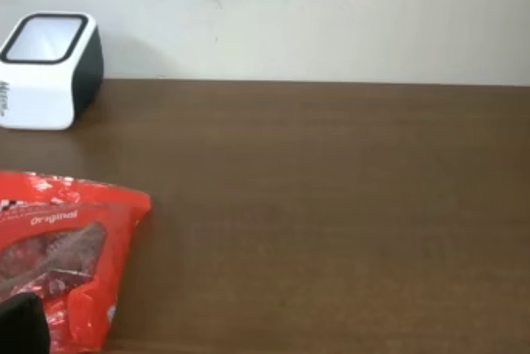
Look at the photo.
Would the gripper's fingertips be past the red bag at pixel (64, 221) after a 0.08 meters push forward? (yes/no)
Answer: No.
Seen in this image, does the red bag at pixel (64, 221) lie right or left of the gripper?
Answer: Left.
